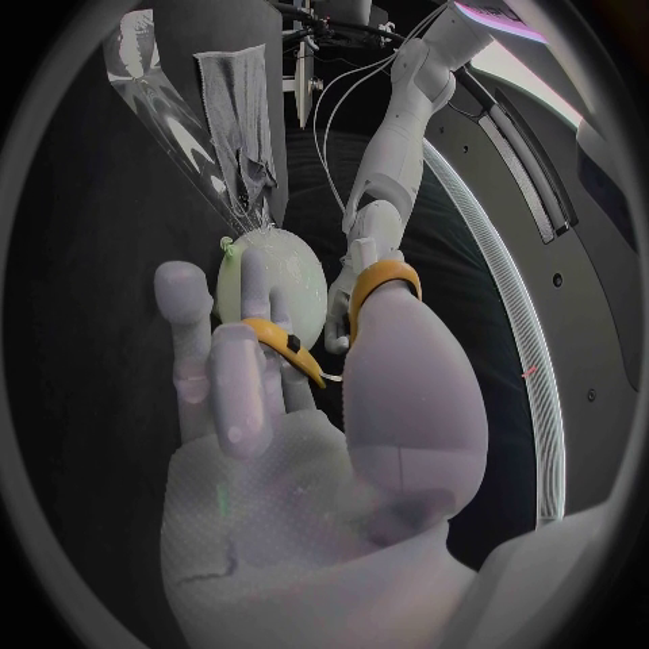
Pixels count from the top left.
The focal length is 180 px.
Query: Tell me the distance between the camera and the surface at x=317, y=165.
Result: Estimated at 1.45 m.
Query: The surface at x=457, y=223 — depth?
Result: About 1.37 m.
Query: Which is closest to the camera between the surface at x=438, y=280 and the surface at x=210, y=150?
Result: The surface at x=210, y=150, by the look of it.
Query: is the camera less than 0.4 m away from the surface at x=198, y=214
Result: Yes
Query: Camera-to-surface at x=338, y=172 range?
Result: The camera is 1.43 m from the surface at x=338, y=172.
